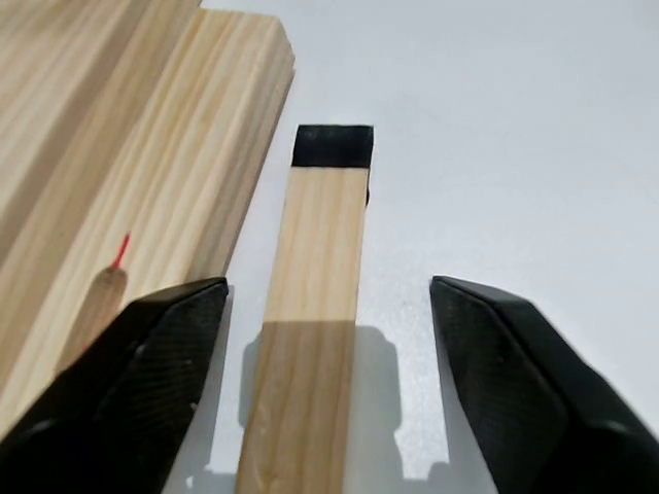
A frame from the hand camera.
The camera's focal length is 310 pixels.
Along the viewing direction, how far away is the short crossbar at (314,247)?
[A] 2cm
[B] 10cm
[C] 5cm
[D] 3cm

B

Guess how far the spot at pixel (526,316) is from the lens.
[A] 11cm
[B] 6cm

B

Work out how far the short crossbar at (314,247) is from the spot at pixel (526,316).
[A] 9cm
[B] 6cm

B

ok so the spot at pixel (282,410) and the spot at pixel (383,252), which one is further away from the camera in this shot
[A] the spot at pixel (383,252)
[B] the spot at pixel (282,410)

A

